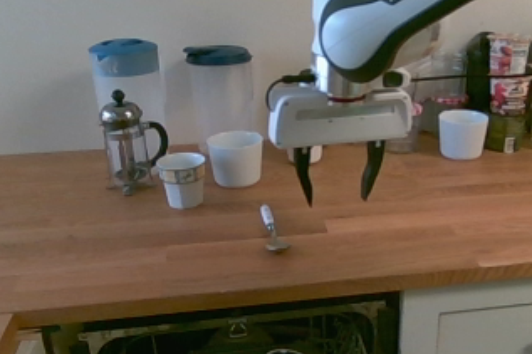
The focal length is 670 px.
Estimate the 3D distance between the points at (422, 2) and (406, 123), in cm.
28.7
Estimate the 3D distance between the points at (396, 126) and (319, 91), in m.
0.129
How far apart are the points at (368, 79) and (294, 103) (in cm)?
16.5
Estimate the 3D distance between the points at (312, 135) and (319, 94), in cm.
5.6
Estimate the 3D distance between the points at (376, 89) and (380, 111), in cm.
4.8
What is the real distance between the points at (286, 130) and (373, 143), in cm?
13.3
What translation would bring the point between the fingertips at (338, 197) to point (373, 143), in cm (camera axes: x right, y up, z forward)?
5.0, 7.5, -3.9
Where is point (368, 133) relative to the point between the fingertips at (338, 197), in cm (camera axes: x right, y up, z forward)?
4.2, 8.7, -5.8
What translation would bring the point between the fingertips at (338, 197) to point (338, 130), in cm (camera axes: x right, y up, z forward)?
0.0, 8.9, -7.5
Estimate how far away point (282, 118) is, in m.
0.885
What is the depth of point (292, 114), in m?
0.887
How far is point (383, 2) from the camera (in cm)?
69.0
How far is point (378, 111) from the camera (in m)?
0.927
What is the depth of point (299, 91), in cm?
88.6
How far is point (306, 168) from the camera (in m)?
0.940
